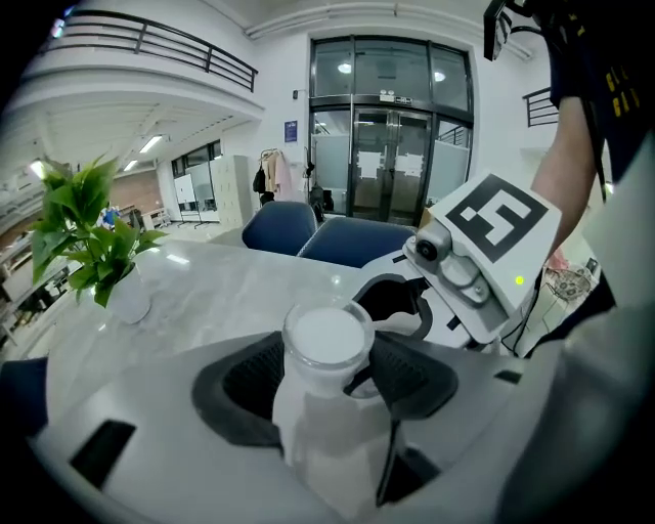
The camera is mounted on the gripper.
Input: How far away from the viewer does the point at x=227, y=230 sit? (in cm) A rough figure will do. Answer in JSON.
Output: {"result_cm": 369}
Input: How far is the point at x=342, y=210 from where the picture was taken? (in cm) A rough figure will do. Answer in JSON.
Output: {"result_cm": 365}
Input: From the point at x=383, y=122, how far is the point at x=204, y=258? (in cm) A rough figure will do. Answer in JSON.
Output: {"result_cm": 388}
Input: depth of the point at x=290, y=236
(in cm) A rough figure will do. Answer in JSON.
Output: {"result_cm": 73}
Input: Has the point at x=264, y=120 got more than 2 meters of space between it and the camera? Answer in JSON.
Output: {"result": true}
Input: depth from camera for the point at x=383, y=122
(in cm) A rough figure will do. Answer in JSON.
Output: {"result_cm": 251}
